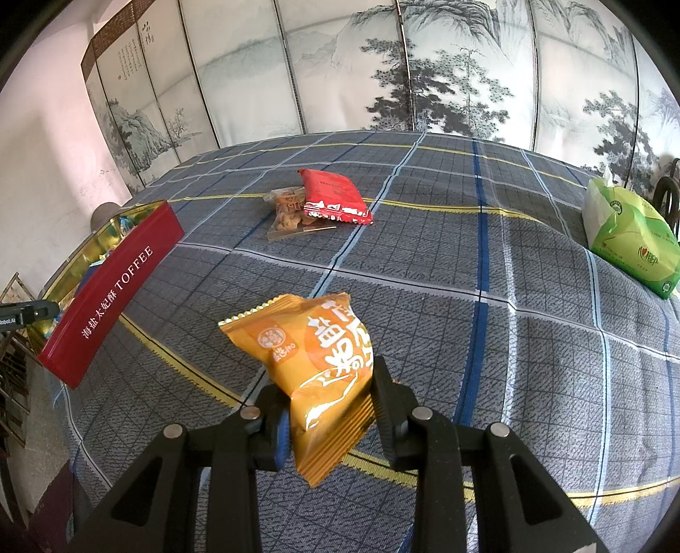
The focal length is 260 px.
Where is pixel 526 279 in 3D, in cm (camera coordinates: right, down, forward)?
(13.5, -1.1, 14.8)

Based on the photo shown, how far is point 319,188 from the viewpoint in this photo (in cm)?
22.2

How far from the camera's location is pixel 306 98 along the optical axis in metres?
0.854

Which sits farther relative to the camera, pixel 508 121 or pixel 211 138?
pixel 211 138

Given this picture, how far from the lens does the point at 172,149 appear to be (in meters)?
1.254

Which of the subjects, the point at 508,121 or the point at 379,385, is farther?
the point at 508,121

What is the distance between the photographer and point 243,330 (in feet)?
0.294

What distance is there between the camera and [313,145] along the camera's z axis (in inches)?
17.61

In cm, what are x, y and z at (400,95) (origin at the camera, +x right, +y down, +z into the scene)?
(23.1, -70.6, 70.6)

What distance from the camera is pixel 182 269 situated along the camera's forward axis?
0.220 meters

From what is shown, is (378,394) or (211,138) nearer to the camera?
(378,394)

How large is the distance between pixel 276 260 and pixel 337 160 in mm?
236

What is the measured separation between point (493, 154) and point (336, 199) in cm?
32.9

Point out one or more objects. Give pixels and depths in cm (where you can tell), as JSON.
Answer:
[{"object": "blue-grey plaid tablecloth", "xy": [488, 272], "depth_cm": 15.8}, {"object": "red foil sachet", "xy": [333, 193], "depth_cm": 22.3}, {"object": "orange foil snack packet", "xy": [316, 366], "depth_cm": 8.5}, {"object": "green tissue pack", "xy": [629, 236]}]

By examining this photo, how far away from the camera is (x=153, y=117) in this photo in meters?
1.065

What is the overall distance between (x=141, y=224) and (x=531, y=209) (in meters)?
0.412

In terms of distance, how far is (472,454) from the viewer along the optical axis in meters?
0.061

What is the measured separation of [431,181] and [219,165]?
18.21 inches
